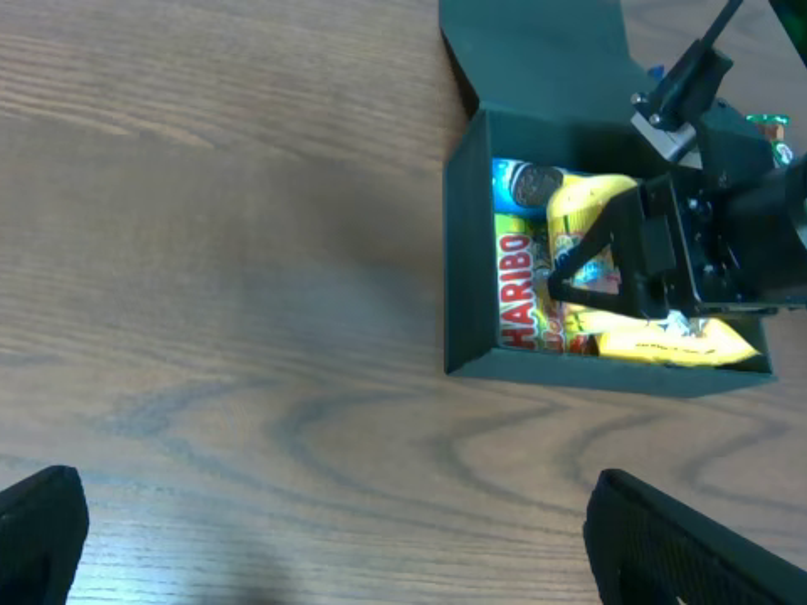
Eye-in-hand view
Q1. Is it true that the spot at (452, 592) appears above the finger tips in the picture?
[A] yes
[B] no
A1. B

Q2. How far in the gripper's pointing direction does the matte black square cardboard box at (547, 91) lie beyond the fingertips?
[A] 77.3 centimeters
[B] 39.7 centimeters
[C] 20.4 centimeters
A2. B

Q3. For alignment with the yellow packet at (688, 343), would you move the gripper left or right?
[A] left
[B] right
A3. B

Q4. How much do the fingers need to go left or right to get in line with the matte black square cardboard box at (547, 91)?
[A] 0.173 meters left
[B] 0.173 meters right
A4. B

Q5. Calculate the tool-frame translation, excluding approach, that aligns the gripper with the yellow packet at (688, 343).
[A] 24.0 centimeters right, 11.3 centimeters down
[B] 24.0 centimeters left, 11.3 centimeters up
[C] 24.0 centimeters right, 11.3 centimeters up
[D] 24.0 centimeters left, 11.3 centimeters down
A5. A

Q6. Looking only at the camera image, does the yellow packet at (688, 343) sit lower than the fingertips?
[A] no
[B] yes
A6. A

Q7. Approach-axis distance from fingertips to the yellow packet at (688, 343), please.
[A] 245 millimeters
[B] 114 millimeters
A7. A

